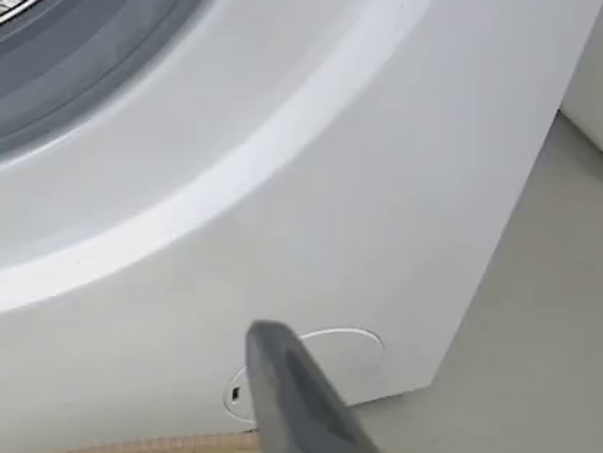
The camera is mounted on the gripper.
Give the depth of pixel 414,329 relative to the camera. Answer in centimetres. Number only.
50.5

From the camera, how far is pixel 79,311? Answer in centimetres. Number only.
36.5

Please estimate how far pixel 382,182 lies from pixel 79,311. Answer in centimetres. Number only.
17.0

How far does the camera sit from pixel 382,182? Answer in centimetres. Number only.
38.5

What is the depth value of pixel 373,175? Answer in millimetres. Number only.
378

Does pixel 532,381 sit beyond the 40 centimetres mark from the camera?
yes

